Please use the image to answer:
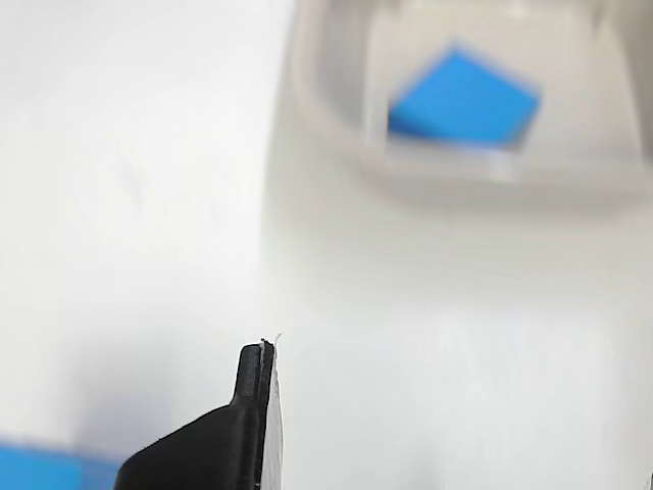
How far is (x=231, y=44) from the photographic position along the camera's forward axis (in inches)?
14.37

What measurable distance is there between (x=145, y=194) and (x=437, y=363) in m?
0.162

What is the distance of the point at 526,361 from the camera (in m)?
0.300

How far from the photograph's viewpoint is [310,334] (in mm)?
307

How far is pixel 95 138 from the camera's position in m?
0.348

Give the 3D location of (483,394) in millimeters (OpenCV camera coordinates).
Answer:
(60, 64, 295)

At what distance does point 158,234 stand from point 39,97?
0.402 ft

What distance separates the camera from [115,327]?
1.016ft

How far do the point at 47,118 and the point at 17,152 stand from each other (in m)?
0.026

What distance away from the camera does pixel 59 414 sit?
29.4cm

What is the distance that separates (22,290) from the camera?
317mm

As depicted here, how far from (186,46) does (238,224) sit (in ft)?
0.373

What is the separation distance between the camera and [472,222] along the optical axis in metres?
0.322

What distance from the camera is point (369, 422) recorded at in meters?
0.292

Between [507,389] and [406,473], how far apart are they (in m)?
0.057

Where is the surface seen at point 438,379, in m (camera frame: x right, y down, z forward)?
(0.040, 0.057, 0.298)

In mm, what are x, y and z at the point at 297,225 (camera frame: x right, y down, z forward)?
(-22, -10, 327)

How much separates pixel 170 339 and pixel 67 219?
0.086 m
